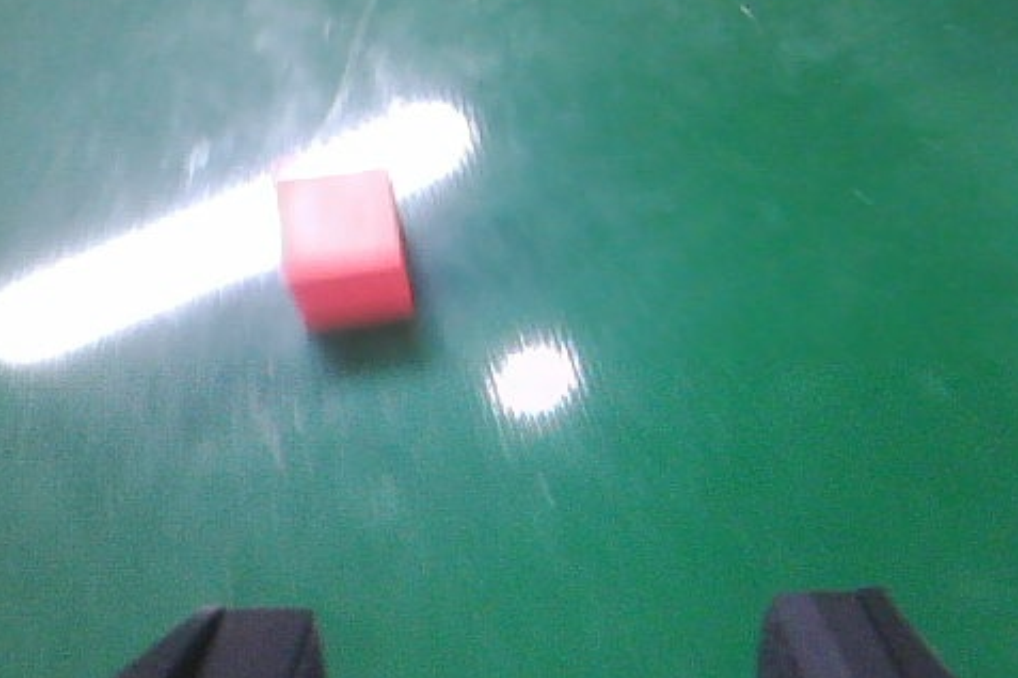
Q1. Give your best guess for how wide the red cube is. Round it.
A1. Approximately 4 cm

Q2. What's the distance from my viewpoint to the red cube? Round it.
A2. Approximately 32 cm

